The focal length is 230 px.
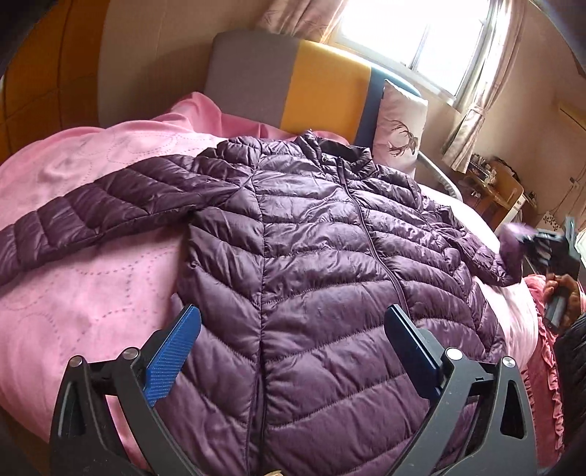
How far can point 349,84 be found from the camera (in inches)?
32.95

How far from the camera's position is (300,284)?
19.4cm

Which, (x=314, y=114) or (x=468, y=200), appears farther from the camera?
(x=468, y=200)

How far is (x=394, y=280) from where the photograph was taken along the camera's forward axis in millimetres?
225

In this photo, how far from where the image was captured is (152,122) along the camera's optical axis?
401 millimetres

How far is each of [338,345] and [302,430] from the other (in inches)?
2.83

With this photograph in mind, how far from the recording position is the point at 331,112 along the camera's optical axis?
2.971 ft

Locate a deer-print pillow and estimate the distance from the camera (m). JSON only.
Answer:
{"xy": [399, 127], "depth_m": 0.889}

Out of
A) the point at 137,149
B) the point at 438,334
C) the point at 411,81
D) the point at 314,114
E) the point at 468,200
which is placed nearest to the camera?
the point at 438,334

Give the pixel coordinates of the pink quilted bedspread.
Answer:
(92, 293)

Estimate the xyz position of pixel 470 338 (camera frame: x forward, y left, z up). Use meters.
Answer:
(0.215, -0.240, -0.128)

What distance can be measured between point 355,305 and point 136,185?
298 mm

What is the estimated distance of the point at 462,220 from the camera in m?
0.50

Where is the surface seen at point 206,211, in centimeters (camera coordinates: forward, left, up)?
(23.8, 9.7, 3.7)

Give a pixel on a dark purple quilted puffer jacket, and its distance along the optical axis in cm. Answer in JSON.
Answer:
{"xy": [315, 256], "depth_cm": 22.1}

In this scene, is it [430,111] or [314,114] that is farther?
[430,111]

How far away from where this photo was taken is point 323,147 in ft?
1.48

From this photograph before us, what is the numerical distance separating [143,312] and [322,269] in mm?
168

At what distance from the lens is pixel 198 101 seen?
2.238 feet

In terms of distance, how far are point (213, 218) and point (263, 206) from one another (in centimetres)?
6.5
